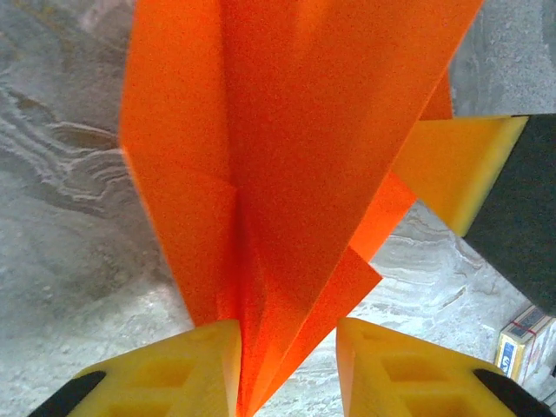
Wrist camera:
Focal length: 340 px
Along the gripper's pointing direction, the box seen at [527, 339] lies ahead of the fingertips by 13.5 cm.
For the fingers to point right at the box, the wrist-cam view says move down.
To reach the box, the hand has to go right.
